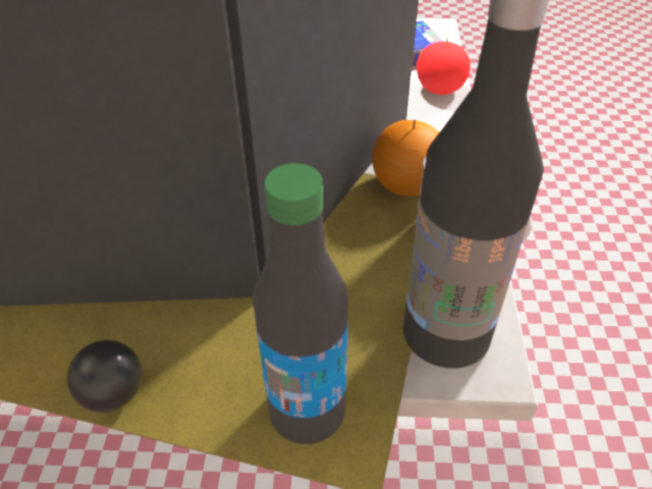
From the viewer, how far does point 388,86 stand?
26.17 inches

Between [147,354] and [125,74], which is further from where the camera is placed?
[147,354]

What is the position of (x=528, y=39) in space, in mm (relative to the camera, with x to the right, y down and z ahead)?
(108, -109, 333)

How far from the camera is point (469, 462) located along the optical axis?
1336mm

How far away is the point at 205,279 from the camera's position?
54.7 cm

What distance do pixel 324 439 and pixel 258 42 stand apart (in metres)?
0.290

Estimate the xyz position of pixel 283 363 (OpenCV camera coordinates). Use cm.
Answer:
(-2.7, 7.5, 39.6)

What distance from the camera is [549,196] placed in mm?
1928

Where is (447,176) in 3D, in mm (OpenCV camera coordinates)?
(76, -42, 389)

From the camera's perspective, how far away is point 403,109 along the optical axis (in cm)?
73.7

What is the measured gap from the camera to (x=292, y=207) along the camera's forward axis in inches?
12.54

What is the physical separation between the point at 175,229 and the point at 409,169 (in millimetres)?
239

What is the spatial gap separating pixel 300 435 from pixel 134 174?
0.226 m

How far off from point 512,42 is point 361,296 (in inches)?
11.43

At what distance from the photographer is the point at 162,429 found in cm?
48.0

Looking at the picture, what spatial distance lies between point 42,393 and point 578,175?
184.5 centimetres

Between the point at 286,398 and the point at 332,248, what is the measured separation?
214 mm

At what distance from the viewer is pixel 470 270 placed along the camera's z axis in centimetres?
42.9

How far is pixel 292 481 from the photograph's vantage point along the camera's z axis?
131.0cm
